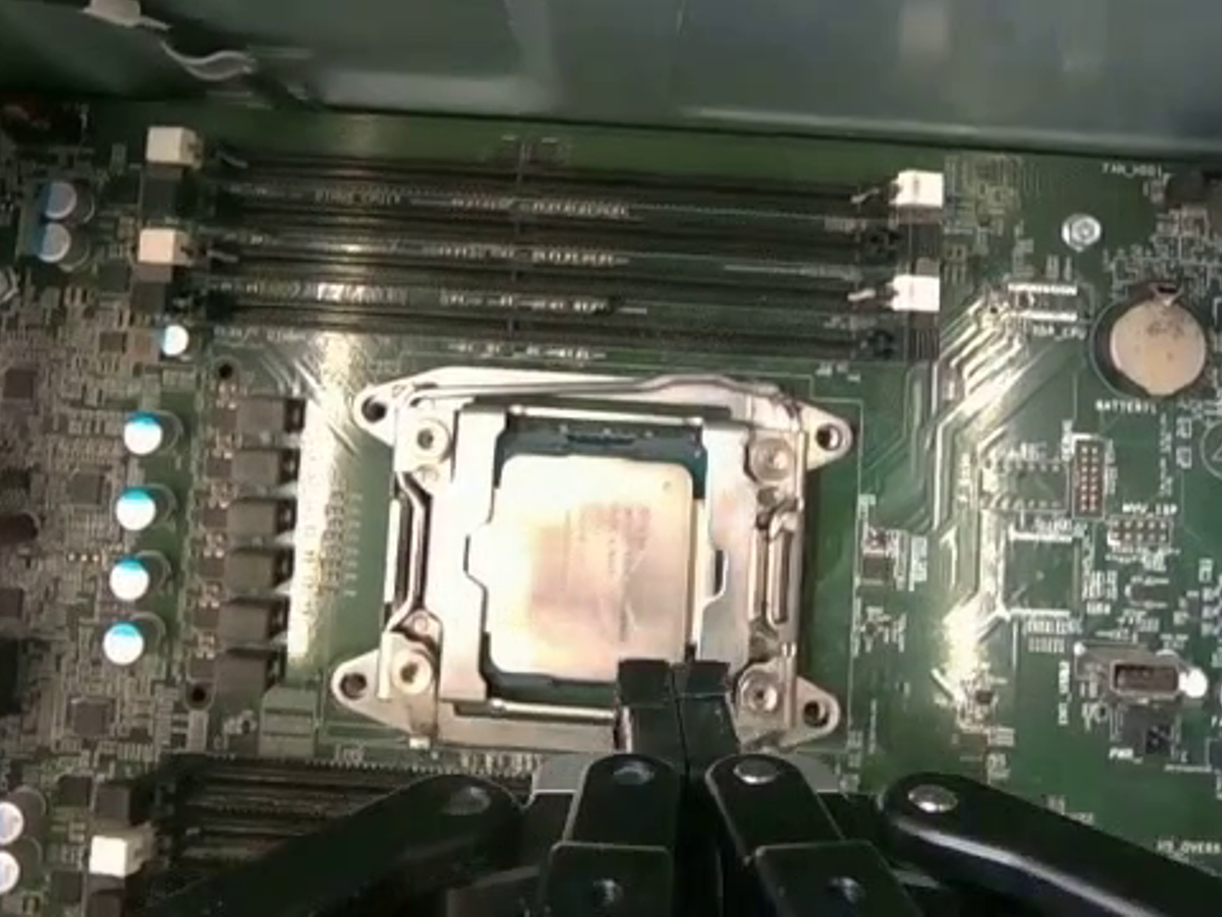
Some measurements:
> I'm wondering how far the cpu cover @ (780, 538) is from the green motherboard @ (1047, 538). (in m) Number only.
0.057
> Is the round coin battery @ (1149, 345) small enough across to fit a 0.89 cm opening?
no
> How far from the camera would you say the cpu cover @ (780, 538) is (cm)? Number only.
20.1
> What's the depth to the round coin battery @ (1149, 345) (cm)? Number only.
20.5
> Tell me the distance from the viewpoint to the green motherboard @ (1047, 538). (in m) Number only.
0.208
